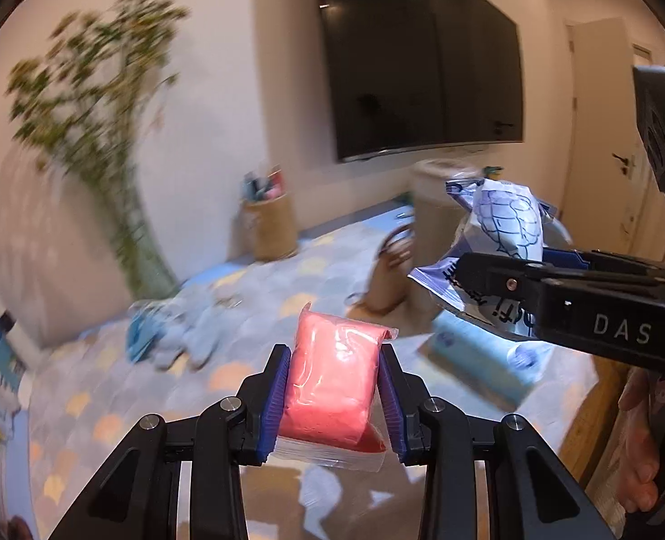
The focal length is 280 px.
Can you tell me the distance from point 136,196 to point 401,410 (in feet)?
1.45

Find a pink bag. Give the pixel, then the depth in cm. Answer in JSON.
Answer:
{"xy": [334, 376], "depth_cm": 10.1}

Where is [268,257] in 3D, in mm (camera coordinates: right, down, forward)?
(-119, -24, 502)

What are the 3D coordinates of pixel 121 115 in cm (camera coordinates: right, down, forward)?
(-30.1, -22.5, 26.5)

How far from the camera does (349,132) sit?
1.511 feet

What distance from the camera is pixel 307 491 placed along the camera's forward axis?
18.9 centimetres

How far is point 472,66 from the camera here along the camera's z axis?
0.56 m

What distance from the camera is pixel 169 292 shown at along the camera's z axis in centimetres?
42.4

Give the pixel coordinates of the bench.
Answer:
(85, 385)

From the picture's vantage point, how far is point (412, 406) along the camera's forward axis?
0.07 metres

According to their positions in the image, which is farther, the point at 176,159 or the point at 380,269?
the point at 176,159

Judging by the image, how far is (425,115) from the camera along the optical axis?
0.54m

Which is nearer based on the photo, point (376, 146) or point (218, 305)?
point (218, 305)

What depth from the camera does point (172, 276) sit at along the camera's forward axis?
436mm

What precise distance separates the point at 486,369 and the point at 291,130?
0.52 metres

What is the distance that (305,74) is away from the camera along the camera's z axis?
0.45 metres

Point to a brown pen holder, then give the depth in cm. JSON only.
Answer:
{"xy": [270, 227], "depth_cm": 47.0}

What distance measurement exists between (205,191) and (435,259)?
0.41m

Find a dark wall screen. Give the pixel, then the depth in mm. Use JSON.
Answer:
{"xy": [424, 63], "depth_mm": 476}

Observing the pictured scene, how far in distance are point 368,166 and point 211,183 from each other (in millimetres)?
371

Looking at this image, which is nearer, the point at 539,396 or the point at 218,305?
the point at 539,396
